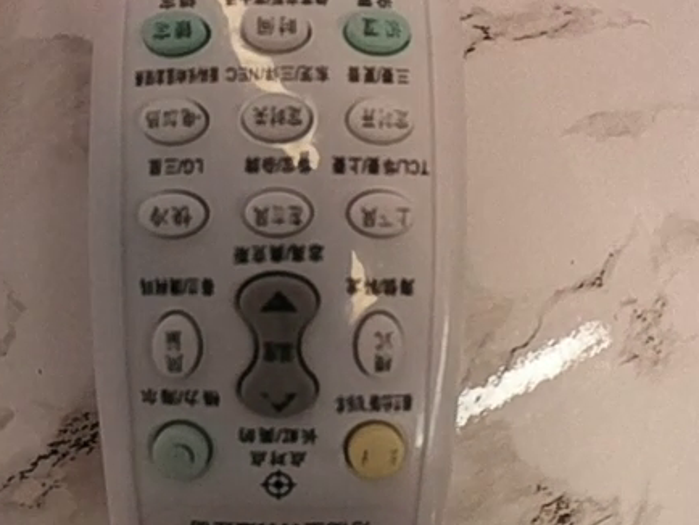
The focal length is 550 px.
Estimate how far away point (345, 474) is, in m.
0.065
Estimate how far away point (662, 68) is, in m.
0.085
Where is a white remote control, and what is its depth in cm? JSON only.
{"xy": [277, 144], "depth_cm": 6.1}
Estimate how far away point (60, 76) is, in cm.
8.3
